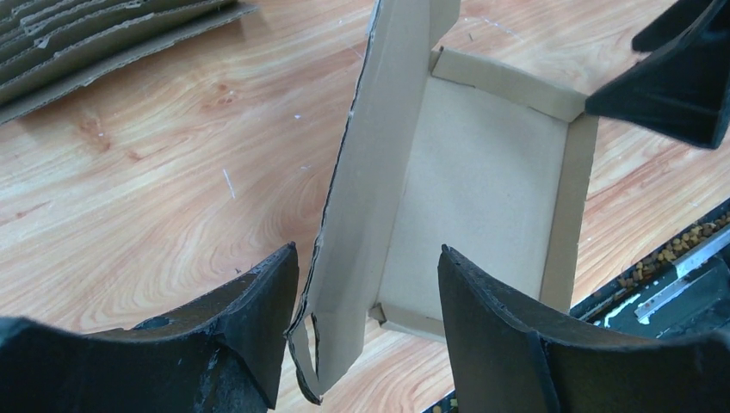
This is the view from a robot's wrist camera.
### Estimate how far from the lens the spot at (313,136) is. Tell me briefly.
It's about 28.1 cm away.

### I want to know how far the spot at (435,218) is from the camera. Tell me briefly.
I'd estimate 29.0 cm.

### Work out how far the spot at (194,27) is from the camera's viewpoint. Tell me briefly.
23.6 cm, roughly.

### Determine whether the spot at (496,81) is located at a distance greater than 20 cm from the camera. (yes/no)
yes

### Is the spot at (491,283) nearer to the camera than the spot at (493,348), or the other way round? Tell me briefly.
Pretty sure it's the spot at (493,348).

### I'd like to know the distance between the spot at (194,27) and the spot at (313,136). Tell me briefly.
Best guess: 10.3 cm.

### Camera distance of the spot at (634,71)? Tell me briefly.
Its depth is about 21.7 cm.

